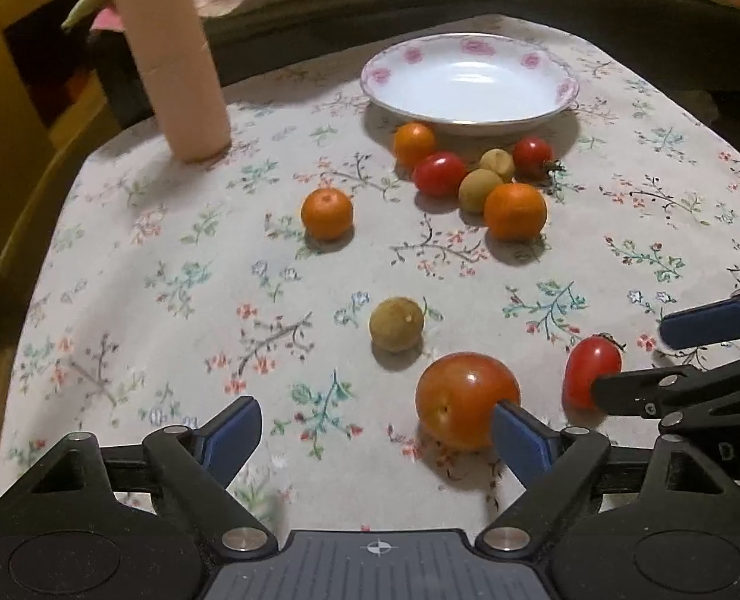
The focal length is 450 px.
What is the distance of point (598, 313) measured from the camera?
8.55 inches

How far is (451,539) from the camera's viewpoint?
2.38 inches

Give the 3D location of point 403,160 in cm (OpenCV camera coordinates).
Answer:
(2.3, -9.7, 29.7)

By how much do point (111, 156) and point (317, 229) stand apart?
279 millimetres

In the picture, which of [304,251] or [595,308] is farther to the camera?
[304,251]

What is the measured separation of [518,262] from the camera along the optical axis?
0.802 feet

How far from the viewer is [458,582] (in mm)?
51

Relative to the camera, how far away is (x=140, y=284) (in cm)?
25.9

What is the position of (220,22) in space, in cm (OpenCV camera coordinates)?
(-15.8, -29.2, 38.4)

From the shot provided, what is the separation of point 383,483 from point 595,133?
312 mm

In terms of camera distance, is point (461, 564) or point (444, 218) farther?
point (444, 218)

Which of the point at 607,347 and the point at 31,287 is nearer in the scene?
the point at 607,347

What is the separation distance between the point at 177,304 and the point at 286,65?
0.306m

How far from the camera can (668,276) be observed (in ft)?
0.737

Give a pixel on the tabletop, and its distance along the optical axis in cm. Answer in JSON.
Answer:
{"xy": [153, 259], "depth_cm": 27.2}

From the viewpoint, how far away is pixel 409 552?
0.058m

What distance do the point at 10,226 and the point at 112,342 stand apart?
0.587 metres

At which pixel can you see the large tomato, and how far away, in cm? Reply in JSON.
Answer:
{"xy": [465, 400], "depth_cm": 15.9}

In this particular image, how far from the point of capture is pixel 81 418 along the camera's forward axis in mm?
203
